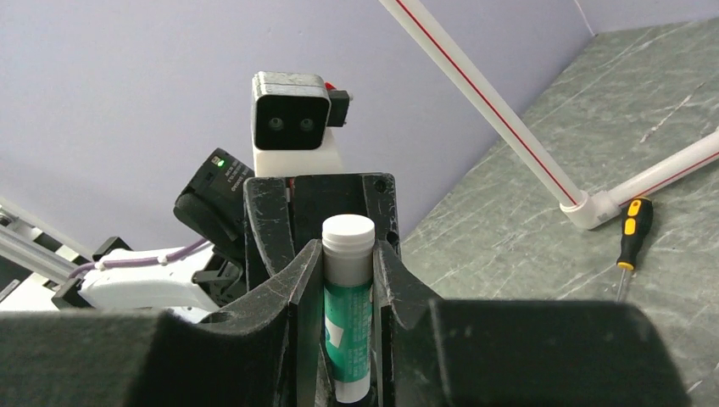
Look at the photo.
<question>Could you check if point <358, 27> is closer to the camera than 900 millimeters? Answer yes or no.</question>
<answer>Yes.</answer>
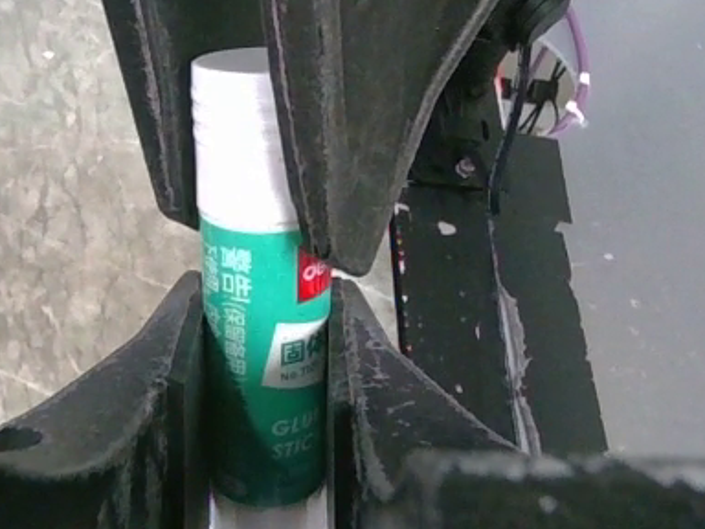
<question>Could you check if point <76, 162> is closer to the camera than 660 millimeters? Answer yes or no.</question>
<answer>Yes.</answer>
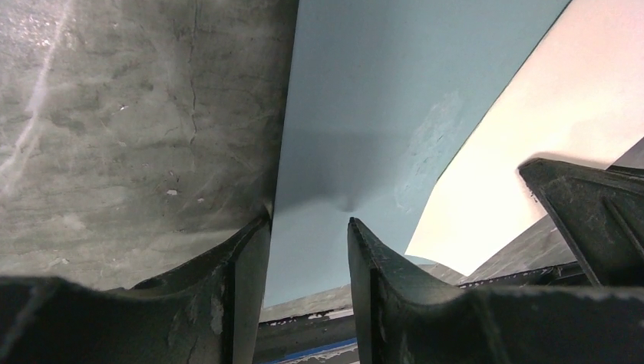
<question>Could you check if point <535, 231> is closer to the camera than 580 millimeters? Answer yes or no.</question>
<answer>Yes.</answer>
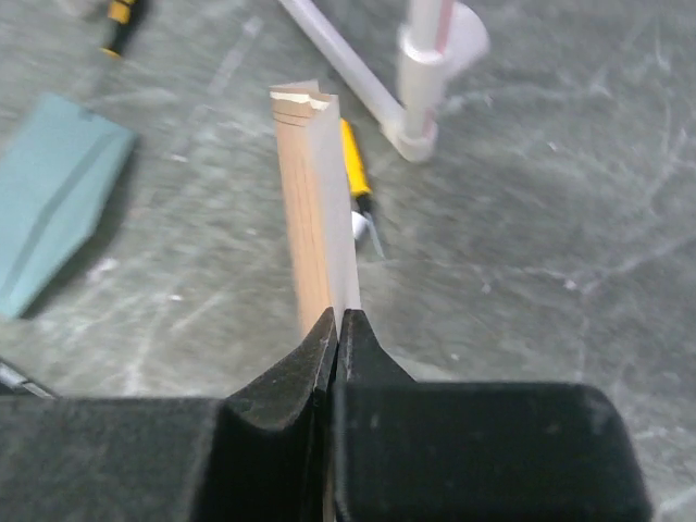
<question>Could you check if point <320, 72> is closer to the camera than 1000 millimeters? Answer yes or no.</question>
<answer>Yes.</answer>
